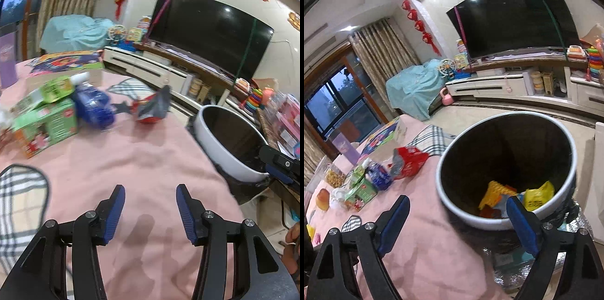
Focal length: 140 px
Is the spot at 84,178 nearer the camera than the spot at 163,41, or is it the reverse? -> The spot at 84,178 is closer.
Ranking the spot at 217,170 and the spot at 197,207 by distance from the camera, which comes out farther? -> The spot at 217,170 is further.
Which of the soft pink cloth table cover located at 147,162 or the spot at 184,187 is the shorter distance from the camera? -> It looks like the spot at 184,187 is nearer.
Quick one: depth of the spot at 183,41? In m, please. -> Roughly 1.110 m.
